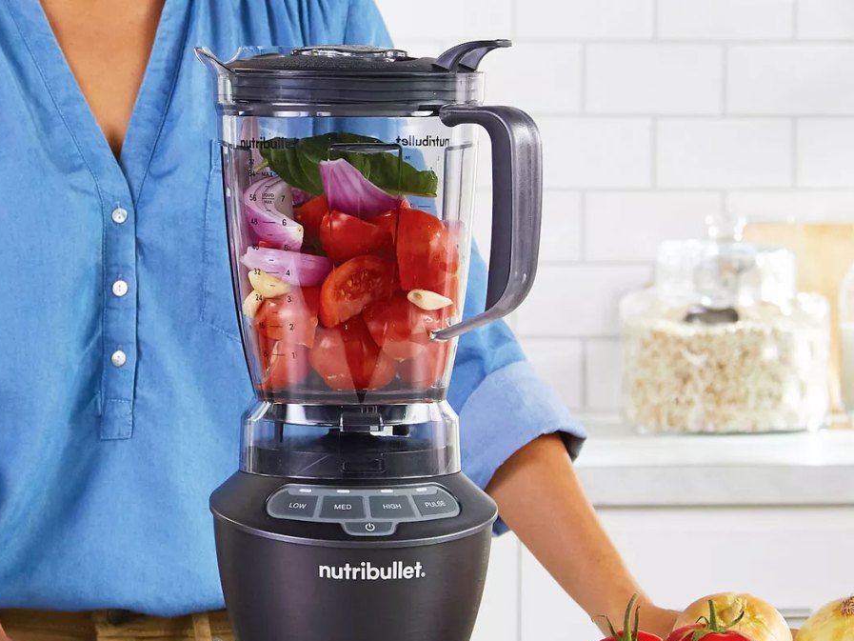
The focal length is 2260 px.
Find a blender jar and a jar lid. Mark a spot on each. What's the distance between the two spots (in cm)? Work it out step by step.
Blender jar: pixel (365, 216), depth ≈ 134.8 cm
Jar lid: pixel (350, 78), depth ≈ 133.9 cm
Gap in the image plane ≈ 8.2 cm
Depth gap = 134.8 − 133.9 = 0.9 cm
Total distance = √(gap in the image plane² + depth gap²) = √(8.2² + 0.9²) = 8.2 cm
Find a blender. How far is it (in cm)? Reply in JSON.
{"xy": [358, 386], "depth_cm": 137.2}
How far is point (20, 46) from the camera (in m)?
1.76
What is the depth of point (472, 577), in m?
1.37
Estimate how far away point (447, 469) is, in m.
1.38
